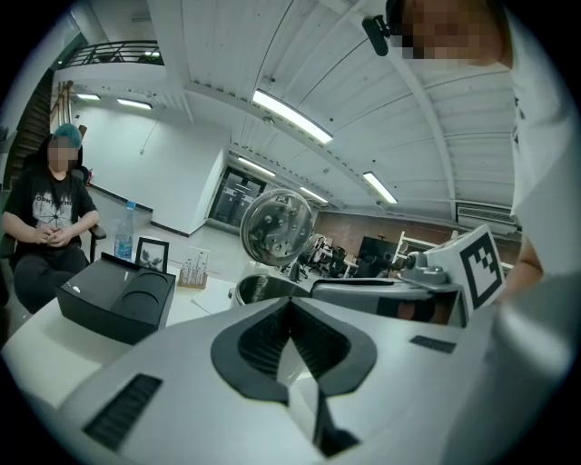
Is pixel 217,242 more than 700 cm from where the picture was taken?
no

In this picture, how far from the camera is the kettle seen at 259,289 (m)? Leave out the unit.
0.217

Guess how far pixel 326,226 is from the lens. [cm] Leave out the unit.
539.3

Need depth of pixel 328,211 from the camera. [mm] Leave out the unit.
5410

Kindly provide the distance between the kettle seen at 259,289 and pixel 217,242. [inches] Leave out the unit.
150.0

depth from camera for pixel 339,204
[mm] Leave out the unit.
4916

